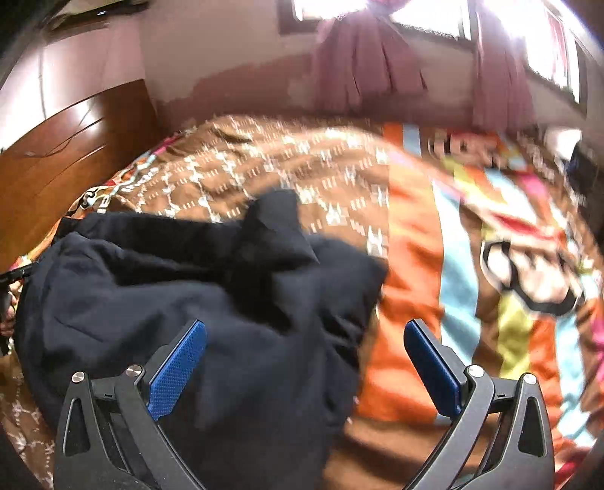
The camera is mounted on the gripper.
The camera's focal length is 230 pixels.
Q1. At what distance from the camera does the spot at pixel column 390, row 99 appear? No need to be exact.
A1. approx. 75 cm

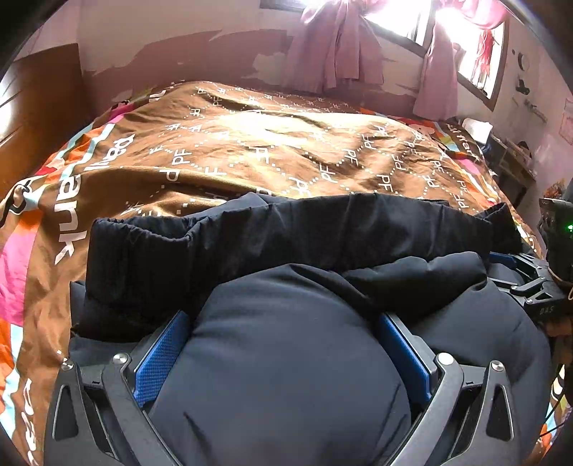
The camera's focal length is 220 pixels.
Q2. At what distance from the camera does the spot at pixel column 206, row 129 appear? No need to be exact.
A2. approx. 31 cm

